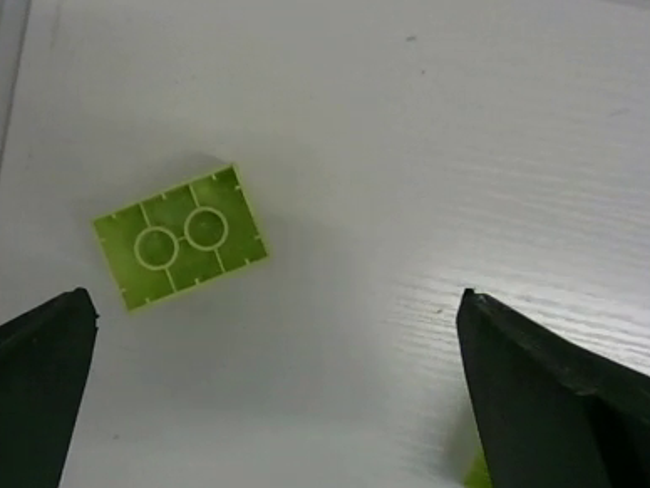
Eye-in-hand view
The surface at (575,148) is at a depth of 22.4 centimeters.
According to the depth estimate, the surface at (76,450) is 21.5 centimeters from the camera.
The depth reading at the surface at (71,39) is 21.0 centimeters.
